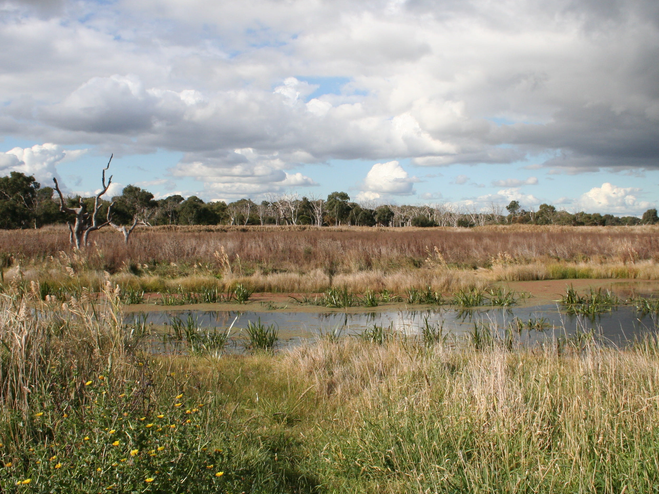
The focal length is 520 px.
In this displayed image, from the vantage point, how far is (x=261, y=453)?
165 inches

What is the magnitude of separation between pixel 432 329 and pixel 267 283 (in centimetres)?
890

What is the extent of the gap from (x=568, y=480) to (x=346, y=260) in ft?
58.8

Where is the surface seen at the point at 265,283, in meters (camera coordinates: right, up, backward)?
(-2.07, -1.20, -17.13)

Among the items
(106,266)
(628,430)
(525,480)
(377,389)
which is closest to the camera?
(525,480)

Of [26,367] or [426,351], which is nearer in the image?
[26,367]

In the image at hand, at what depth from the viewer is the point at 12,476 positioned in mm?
2628

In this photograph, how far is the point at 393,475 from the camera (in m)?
3.86

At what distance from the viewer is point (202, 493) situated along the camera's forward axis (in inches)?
112

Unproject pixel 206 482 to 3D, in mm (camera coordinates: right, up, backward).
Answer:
(-671, -1287, -2900)

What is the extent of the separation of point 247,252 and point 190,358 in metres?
15.0

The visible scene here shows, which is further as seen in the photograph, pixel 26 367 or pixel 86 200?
pixel 86 200

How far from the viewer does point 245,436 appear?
453 cm

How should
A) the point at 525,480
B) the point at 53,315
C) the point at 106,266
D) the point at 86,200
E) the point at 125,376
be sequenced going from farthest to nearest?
1. the point at 86,200
2. the point at 106,266
3. the point at 53,315
4. the point at 125,376
5. the point at 525,480

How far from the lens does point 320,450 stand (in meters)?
4.55

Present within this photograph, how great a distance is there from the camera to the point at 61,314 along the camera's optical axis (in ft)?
19.7

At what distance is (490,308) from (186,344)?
8046 millimetres

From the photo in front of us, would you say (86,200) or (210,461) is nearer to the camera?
(210,461)

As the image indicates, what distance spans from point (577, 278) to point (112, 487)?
19409 mm

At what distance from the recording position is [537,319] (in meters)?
11.4

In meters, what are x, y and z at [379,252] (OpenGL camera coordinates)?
(2.17, -0.24, -22.29)

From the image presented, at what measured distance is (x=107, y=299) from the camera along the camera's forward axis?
19.9ft

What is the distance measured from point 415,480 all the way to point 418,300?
1126 cm
